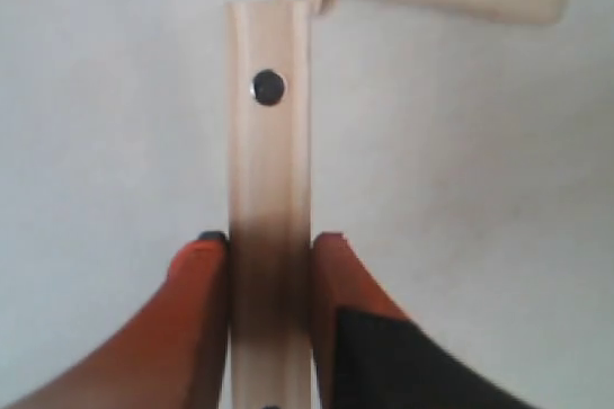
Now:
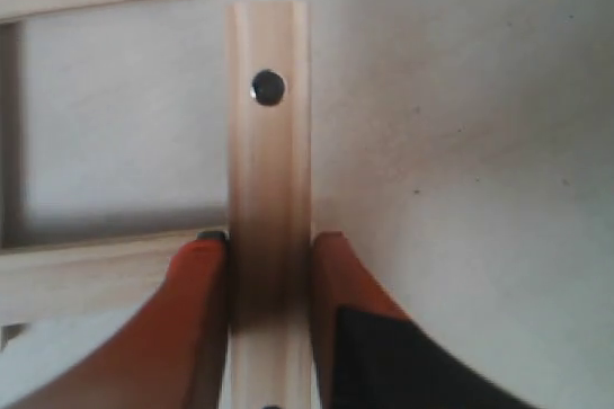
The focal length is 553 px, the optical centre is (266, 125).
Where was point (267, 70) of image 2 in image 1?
moved
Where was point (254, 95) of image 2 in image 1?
moved
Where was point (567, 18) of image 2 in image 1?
out of view
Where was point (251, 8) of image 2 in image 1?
moved
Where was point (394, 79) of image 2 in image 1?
out of view
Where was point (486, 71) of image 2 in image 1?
out of view
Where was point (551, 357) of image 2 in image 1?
out of view
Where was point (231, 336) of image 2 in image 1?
on the gripper
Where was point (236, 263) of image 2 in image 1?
on the gripper
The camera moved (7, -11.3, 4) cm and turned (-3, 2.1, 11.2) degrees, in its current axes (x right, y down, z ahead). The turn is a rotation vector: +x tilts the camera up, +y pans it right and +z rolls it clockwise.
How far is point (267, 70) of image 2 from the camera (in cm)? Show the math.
In image 1: it moved, so can't triangulate
Depth ≈ 10.4 cm
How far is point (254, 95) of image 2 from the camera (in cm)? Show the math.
In image 1: it moved, so can't triangulate
Depth ≈ 10.4 cm
